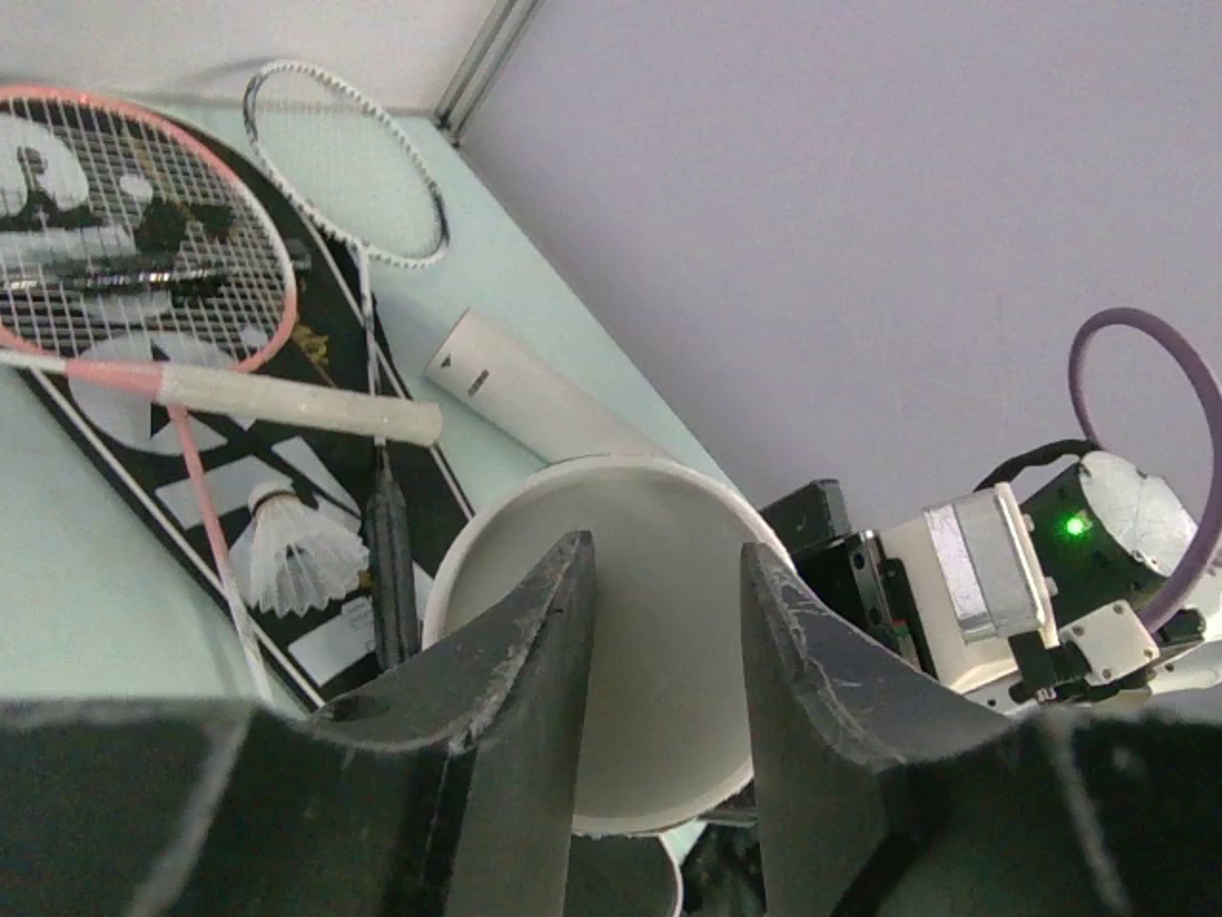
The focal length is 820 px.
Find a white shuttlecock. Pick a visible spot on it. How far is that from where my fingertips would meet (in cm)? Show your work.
Where the fingertips would meet: pixel (664, 558), depth ≈ 14.9 cm
White shuttlecock: pixel (310, 554), depth ≈ 49.2 cm
Ahead = object depth − fingertip depth = 49.2 − 14.9 = 34.3 cm
Right of the fingertips ≈ -21.9 cm
Down from the fingertips ≈ 3.9 cm
Total distance = √(ahead² + right² + down²) = √(34.3² + (-21.9)² + 3.9²) = 40.9 cm
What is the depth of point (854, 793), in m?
0.066
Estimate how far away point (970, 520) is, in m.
0.241
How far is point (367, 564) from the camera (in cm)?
51.0
